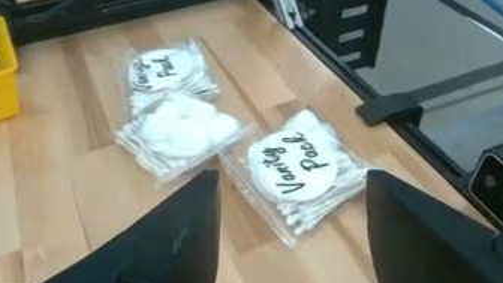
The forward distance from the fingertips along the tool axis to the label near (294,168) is 23.7 cm.
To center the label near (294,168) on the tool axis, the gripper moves 1.8 cm to the right and 11.6 cm down.
